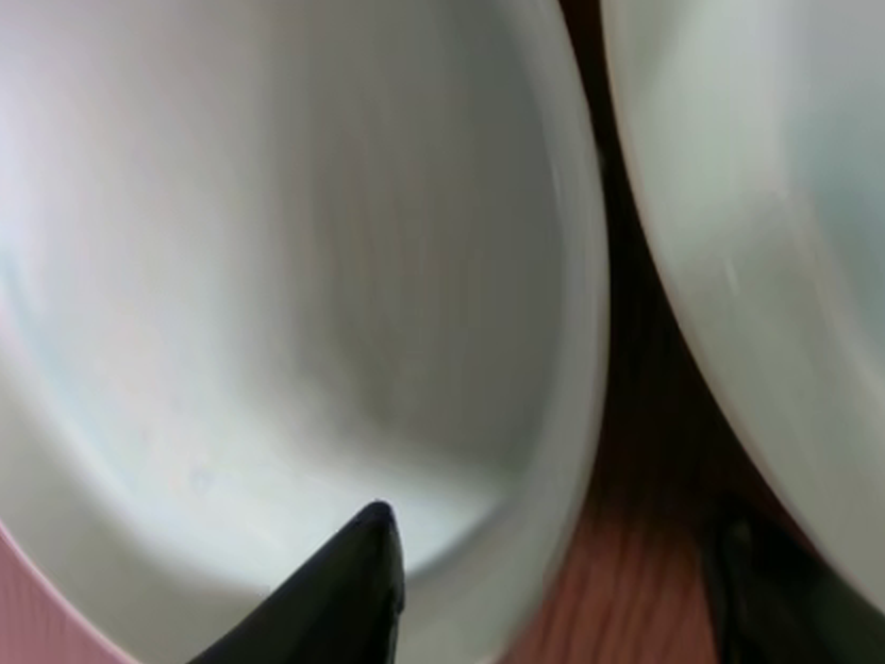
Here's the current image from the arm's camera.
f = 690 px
Operator check: the plate @ (232, 216) left or right of TCP? Return JSON.
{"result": "left"}
The plate @ (232, 216) — how far ahead of the fingertips along the approach axis (mm)? Return JSON.
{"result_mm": 58}
Relative to the claw's center line in the wrist camera, how far up or down is the plate @ (232, 216) (mm)? Return JSON. Count down as positive.
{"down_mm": -30}
